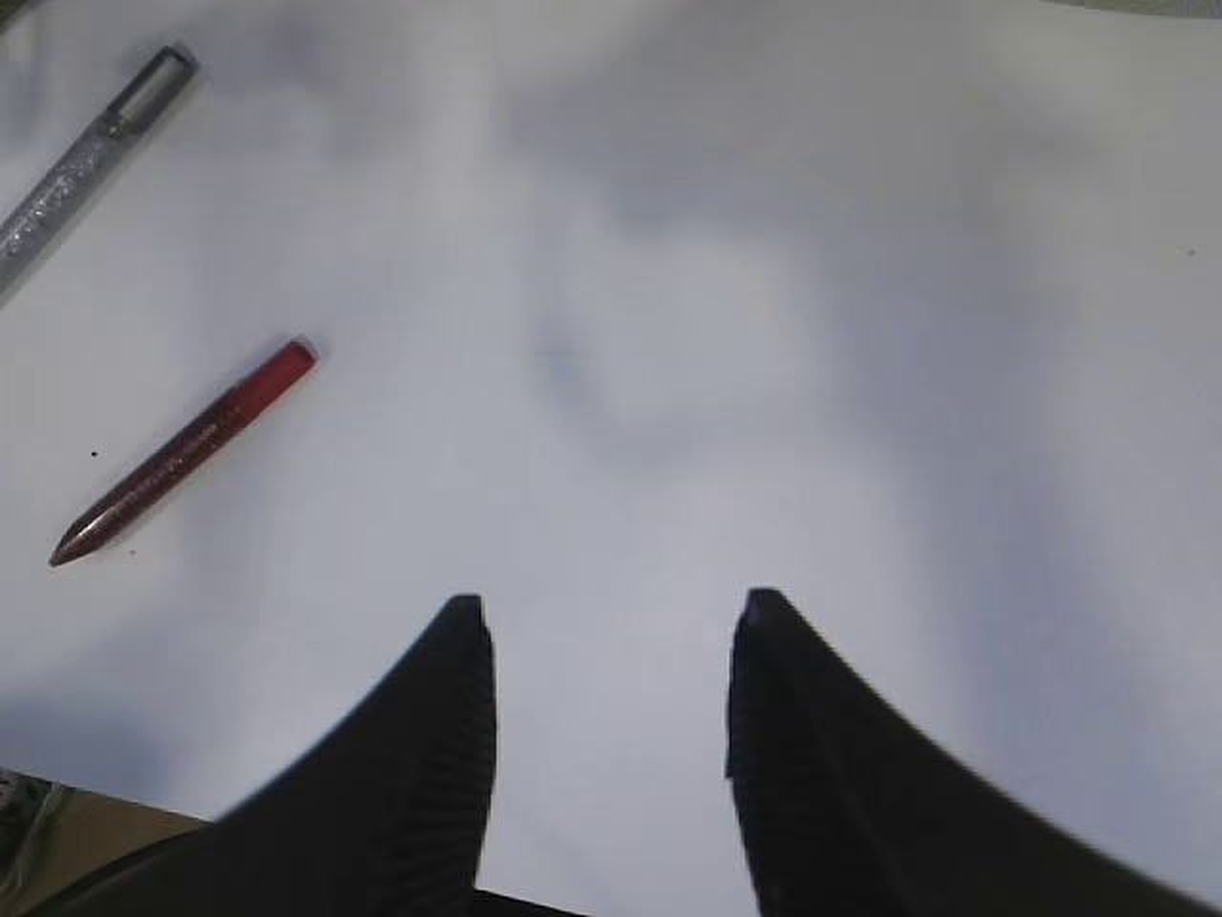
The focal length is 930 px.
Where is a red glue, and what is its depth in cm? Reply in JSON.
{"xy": [182, 457], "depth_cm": 35.2}
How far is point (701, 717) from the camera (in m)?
0.35
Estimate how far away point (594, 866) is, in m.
0.36
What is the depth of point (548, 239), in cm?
33.9
